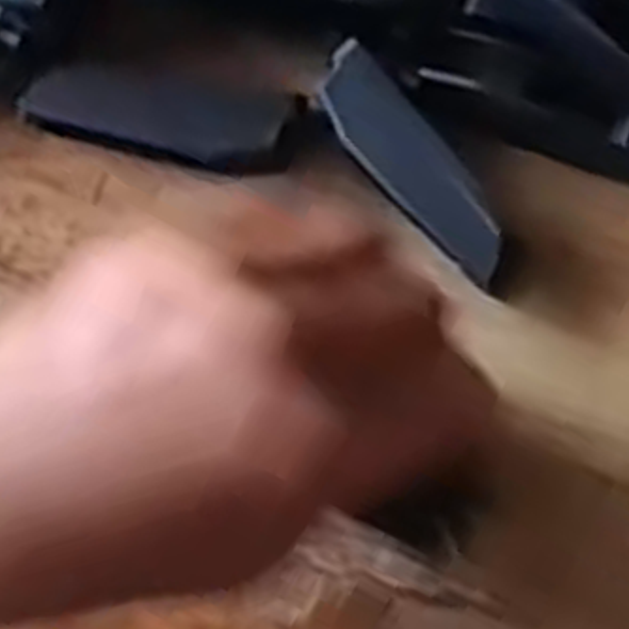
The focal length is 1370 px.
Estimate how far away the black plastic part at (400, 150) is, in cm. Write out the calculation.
Edges: (329, 68), (499, 266)
Physical span ≈ 6.4 cm
Apparent span = √((499 − 329)² + (266 − 68)²) = 261 px
Distance = focal length × physical span / apparent span = 1370 × 6.4 / 261 = 33.6 cm
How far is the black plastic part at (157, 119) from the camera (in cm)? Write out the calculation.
Edges: (21, 96), (282, 139)
Physical span ≈ 6.6 cm
Apparent span = √((282 − 21)² + (139 − 96)²) = 265 px
Distance = focal length × physical span / apparent span = 1370 × 6.6 / 265 = 34.1 cm
